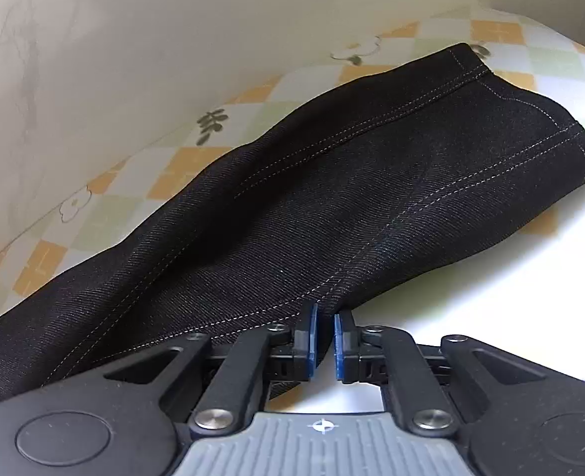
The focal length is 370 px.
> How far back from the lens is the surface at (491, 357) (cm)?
That's 7.6 cm.
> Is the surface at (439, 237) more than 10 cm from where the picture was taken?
Yes
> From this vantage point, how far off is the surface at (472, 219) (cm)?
12.9 cm or so.
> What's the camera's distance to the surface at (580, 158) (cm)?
That's 13.0 cm.
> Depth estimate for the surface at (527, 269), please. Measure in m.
Somewhere near 0.149 m.
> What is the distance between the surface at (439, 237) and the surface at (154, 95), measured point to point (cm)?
About 24.4 cm apart.
